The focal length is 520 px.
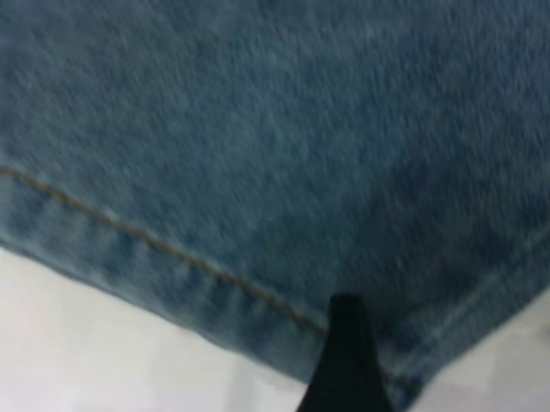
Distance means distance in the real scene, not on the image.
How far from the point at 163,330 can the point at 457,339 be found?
2.85 inches

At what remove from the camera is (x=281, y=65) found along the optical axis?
0.119 meters

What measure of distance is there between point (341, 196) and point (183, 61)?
0.159ft

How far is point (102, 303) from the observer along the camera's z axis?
5.40 inches

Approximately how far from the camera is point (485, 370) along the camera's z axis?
0.400 feet

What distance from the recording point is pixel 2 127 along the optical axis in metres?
0.131

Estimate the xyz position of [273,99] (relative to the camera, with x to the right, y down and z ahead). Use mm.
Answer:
(-2, -26, 120)

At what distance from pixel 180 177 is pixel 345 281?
0.047 meters

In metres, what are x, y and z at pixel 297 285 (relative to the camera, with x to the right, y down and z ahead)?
(0.004, 0.018, 0.127)

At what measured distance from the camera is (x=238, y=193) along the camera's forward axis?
124mm

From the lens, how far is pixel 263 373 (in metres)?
0.135

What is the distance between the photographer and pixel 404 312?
12.3 centimetres

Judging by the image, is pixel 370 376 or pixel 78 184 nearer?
pixel 370 376

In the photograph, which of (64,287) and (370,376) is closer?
(370,376)

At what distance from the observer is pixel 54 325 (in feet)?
0.462

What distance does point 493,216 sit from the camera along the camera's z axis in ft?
0.377

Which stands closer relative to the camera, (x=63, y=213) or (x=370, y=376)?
(x=370, y=376)

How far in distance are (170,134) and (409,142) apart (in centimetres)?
5.5

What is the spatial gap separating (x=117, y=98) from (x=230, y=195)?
0.036m

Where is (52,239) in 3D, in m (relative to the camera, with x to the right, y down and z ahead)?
(-0.057, 0.007, 0.133)

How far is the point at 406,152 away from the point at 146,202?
0.207 ft
